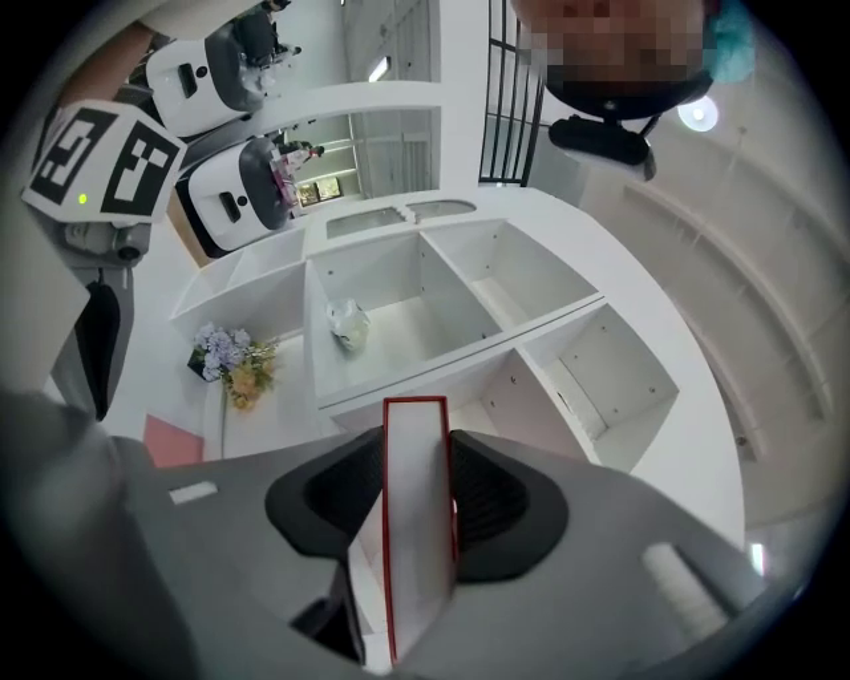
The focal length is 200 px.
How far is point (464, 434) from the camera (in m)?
0.10
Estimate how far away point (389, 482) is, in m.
0.10
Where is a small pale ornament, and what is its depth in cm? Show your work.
Position in the image: (348, 324)
Edge pixels: (345, 299), (351, 350)
Apparent size = sqrt((351 - 345)^2 + (350 - 299)^2) = 51 px
Actual size: about 13.4 cm
Depth = focal length * actual size / apparent size = 200 * 13.4 / 51 = 52.5 cm
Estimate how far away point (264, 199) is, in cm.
74.5
